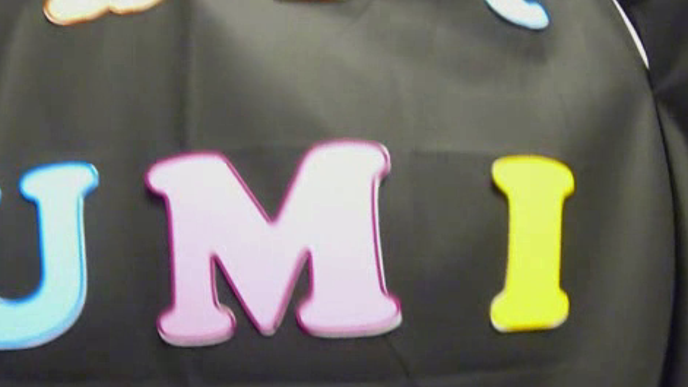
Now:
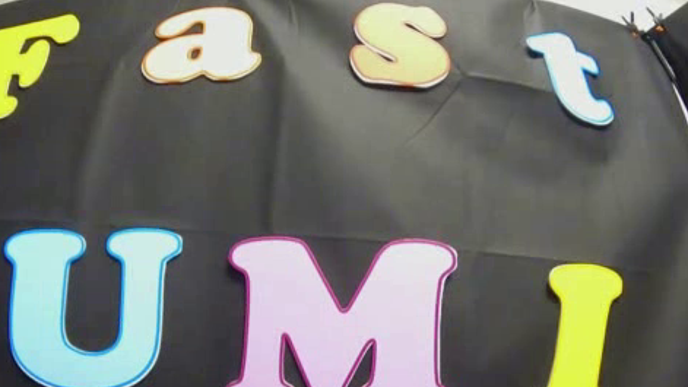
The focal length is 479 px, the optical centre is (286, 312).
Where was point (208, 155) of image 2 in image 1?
[115, 84]
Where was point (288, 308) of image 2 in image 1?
[214, 227]
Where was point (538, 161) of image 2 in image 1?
[468, 61]
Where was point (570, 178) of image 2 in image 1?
[506, 77]
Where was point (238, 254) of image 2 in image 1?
[156, 177]
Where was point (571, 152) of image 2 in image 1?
[506, 52]
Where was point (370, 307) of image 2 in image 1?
[300, 216]
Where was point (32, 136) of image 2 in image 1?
out of view
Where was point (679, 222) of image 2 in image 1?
[629, 119]
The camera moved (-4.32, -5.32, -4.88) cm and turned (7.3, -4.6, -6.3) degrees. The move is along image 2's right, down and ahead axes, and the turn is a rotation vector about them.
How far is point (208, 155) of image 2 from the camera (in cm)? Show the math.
Match in image 1: (115, 84)
Lens distortion: too large to triangulate
Depth ≈ 78.9 cm
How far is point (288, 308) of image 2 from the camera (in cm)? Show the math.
Match in image 1: (214, 227)
Lens distortion: too large to triangulate
Depth ≈ 76.6 cm
